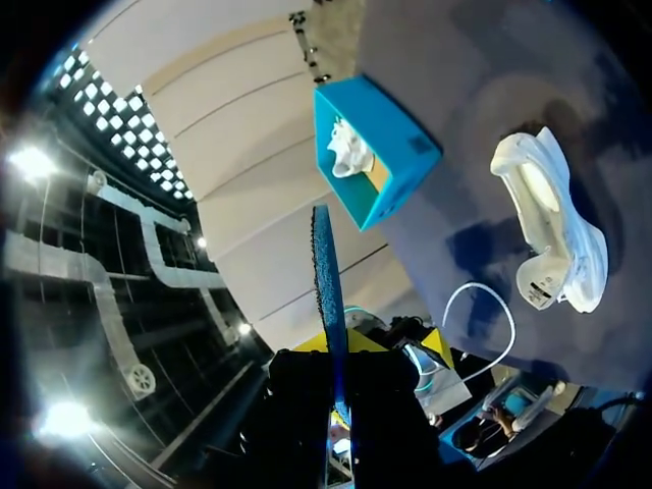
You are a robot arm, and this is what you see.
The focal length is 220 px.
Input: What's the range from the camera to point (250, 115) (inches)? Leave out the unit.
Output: 70.1
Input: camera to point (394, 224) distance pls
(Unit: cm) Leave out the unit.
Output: 78.1
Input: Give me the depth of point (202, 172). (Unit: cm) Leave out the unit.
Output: 179.6
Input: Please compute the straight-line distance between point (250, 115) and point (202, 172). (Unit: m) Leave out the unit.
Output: 0.779
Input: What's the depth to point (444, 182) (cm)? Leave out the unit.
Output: 42.7
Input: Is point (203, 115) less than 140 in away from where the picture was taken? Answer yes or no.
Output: Yes
